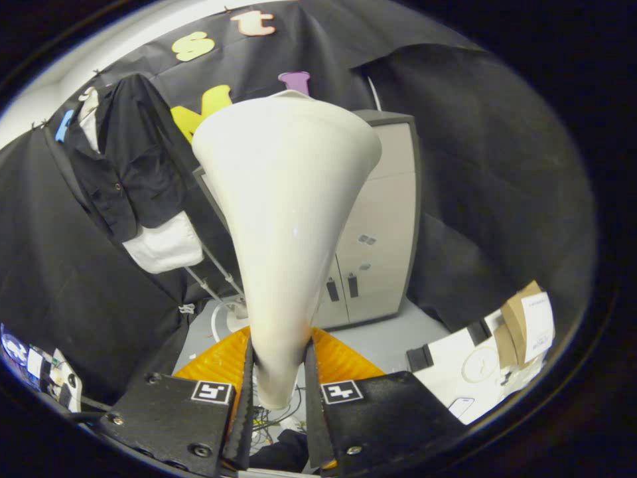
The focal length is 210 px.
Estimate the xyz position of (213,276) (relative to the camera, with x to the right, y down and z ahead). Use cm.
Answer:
(-74.6, 31.2, 138.1)

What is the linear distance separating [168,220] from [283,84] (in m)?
0.804

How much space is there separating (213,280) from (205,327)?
1.663 feet

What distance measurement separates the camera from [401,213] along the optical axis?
0.560 m

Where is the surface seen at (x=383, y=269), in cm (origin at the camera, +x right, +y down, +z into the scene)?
(23.2, 11.9, 72.1)

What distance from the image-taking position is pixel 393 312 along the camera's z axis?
3.235 ft

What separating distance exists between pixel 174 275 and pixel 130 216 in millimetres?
1272

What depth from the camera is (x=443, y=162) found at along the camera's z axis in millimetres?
602

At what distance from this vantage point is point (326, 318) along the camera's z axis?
90.6 cm

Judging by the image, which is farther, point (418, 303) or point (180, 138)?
point (418, 303)

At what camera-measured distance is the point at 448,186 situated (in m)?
0.641

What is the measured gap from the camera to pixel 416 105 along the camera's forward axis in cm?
53.6

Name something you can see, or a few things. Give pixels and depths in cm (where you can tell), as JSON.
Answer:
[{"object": "cabinet", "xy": [383, 220], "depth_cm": 56.8}, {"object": "black shirt", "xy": [135, 166], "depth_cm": 38.9}, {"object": "garment steamer", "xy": [284, 220]}]

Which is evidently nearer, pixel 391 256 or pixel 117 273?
pixel 391 256

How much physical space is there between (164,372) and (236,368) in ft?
5.491

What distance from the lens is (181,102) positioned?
60.5 centimetres

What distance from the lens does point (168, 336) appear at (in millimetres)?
1187

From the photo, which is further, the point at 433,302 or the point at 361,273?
the point at 433,302
